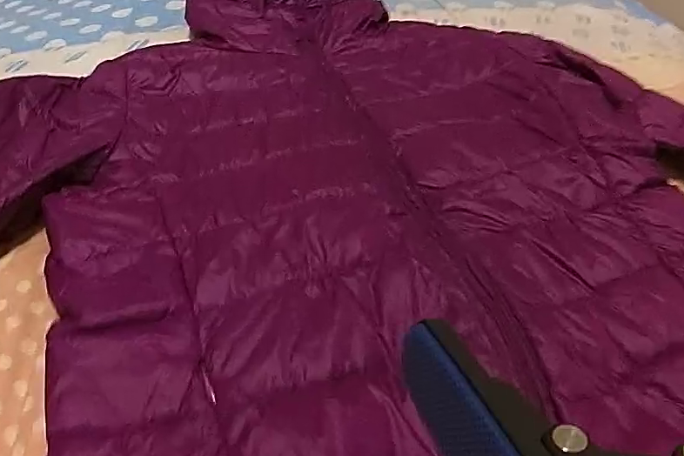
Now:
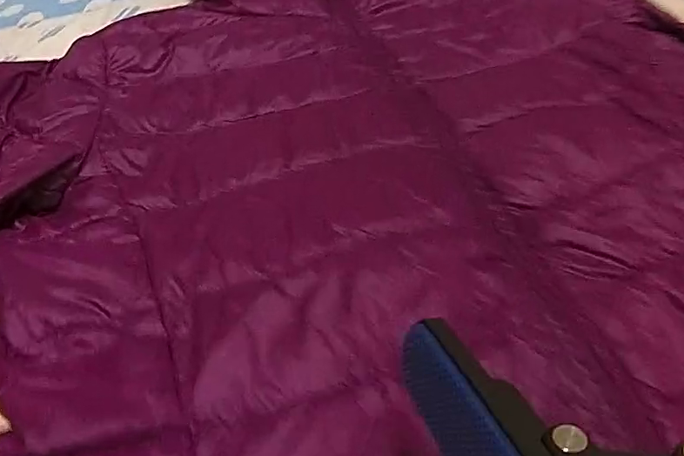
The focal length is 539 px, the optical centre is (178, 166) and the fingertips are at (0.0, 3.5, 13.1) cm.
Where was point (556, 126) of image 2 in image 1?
[465, 136]
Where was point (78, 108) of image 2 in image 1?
[106, 112]
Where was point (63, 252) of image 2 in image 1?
[99, 210]
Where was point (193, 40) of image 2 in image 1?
[194, 68]
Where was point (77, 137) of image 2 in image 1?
[107, 131]
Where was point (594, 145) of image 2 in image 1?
[493, 149]
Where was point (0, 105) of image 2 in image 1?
[44, 107]
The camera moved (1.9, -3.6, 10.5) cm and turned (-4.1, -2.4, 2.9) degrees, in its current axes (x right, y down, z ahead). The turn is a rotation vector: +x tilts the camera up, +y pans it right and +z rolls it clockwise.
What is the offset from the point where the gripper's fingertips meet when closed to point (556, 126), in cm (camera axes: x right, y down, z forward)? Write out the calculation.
Match in image 1: (465, 136)
Lens distortion: too large to triangulate
Depth by eye ≈ 23.5 cm
Right of the camera ≈ 20.2 cm
Down from the camera ≈ -2.1 cm
Offset = (right, down, depth) - fingertips = (20.2, -2.1, 23.5) - (0.0, 3.5, 13.1) = (20.2, -5.6, 10.4) cm
Is that point where the fingertips would close? no
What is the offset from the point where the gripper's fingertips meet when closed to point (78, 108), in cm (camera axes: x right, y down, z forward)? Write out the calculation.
Match in image 1: (106, 112)
Lens distortion: small
Corrected for the turn = (106, 112) rotated by (4.1, 2.4, -2.9) degrees = (125, 76)
Disparity in x = 125 - 78 = 47 px
Pixels from centre = 125 - 178 = -53 px
Depth = (focal length * move right - pixels from centre * move ahead) / disparity = (539 * 1.9 - (-53) * 10.5) / 47 = (1024.1 - (-556.5)) / 47 = 1580.6 / 47 = 33.6 cm
Right of the camera = (x - centre x) * depth / focal length = (78 - 178) * 33.6 / 539 = -6.2 cm
Down from the camera = (y - centre y) * depth / focal length = (108 - 166) * 33.6 / 539 = -3.6 cm
Offset = (right, down, depth) - fingertips = (-6.2, -3.6, 33.6) - (0.0, 3.5, 13.1) = (-6.2, -7.1, 20.5) cm
Is that point where the fingertips would close? no
